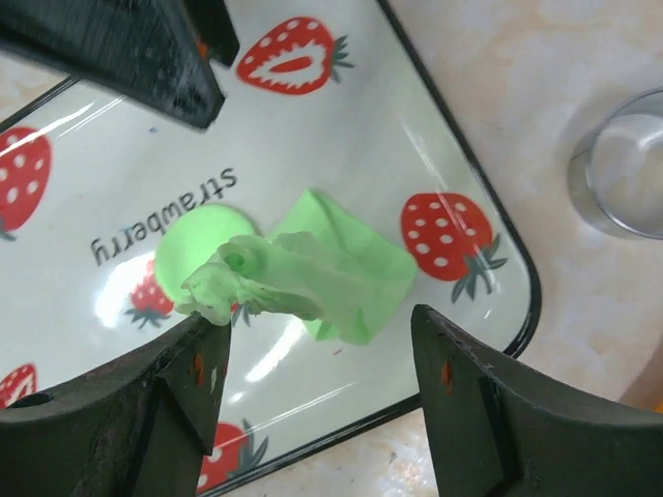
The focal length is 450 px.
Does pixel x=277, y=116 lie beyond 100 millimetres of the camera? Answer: yes
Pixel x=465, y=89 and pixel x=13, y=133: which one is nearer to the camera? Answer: pixel x=465, y=89
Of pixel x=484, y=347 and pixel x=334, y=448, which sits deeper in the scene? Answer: pixel x=334, y=448
